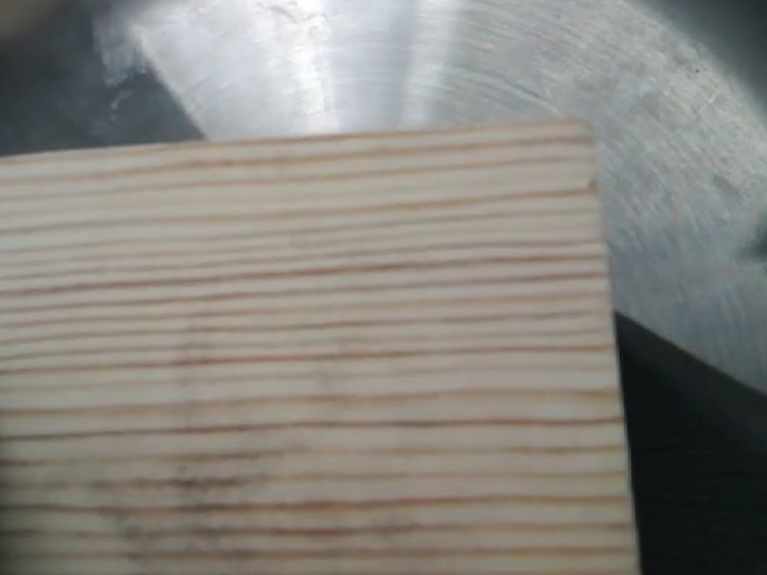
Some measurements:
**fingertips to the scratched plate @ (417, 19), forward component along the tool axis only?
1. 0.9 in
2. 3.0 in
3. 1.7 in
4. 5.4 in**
2. 3.0 in

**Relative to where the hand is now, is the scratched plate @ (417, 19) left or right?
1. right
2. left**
1. right

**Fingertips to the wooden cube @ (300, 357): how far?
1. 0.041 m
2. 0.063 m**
1. 0.041 m

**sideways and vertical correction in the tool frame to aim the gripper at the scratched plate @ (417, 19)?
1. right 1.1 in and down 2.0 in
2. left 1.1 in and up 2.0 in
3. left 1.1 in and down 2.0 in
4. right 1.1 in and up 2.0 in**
4. right 1.1 in and up 2.0 in

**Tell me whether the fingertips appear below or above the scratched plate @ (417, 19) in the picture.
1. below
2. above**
1. below

